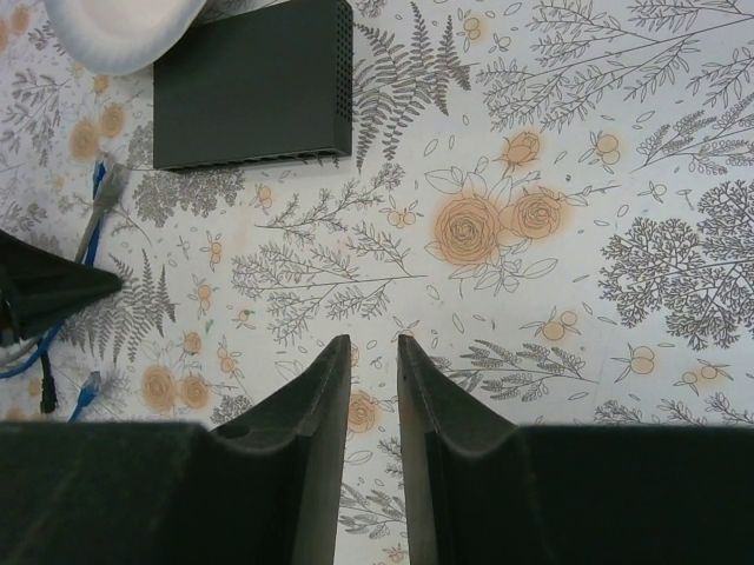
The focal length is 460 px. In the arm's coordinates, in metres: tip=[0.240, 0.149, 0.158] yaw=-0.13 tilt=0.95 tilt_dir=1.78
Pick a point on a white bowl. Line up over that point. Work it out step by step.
White bowl: at (113, 35)
Going straight down, the gripper lands at: (475, 319)
Offset right in the image ~ -0.273 m
Offset up in the image ~ 0.216 m
Image right, in the arm's axes = (cos(yaw), sin(yaw)) = (cos(-0.13), sin(-0.13)) = (0.992, -0.130)
Image up, in the arm's axes = (-sin(yaw), cos(yaw)) = (0.130, 0.992)
Move = offset right * image right + offset up * image up = -0.273 * (0.992, -0.130) + 0.216 * (0.130, 0.992) = (-0.243, 0.250) m
New position = tip + move = (0.240, 0.149) + (-0.243, 0.250) = (-0.003, 0.399) m
Distance to move = sqrt((-0.243)**2 + 0.250**2) = 0.349 m
Already lined up (within 0.02 m)? 0.349 >= 0.02, so no
